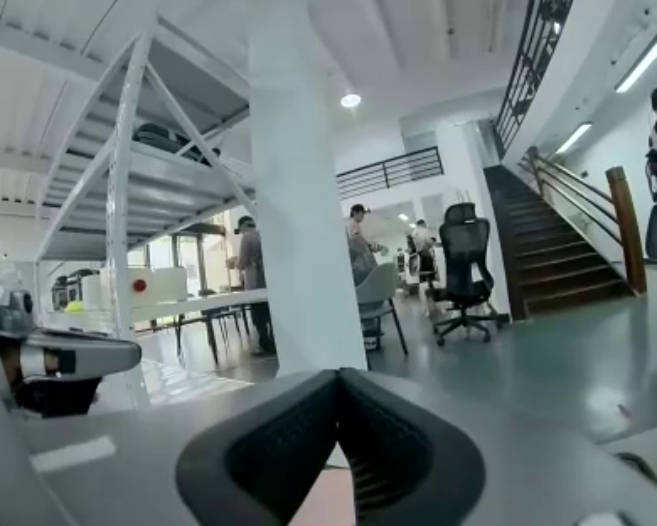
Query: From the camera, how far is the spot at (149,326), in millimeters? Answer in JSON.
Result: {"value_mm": 5026}
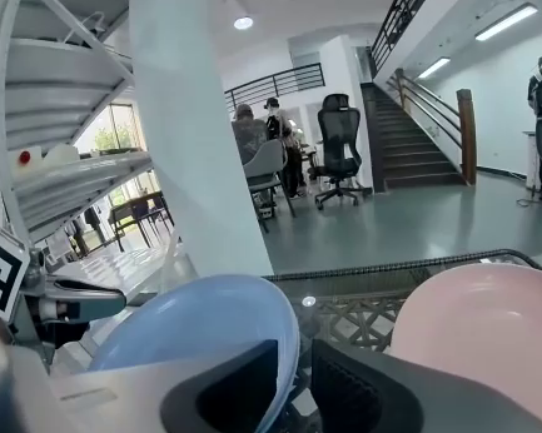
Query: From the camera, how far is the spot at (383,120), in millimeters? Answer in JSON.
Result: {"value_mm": 3254}
